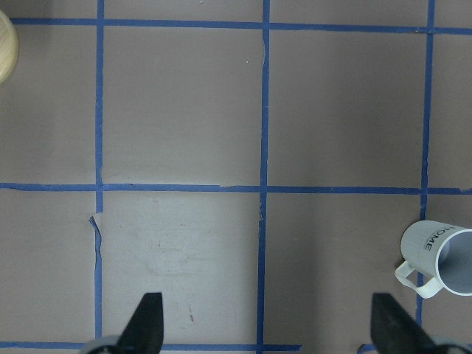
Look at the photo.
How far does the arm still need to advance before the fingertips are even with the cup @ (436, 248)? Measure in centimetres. 25.8 centimetres.
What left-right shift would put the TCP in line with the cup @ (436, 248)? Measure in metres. 0.231 metres right.
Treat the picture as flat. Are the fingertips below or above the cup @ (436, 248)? Below.
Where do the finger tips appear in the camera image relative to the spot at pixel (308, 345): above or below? Above.
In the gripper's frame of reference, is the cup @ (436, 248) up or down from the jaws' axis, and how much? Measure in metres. 0.059 metres down.
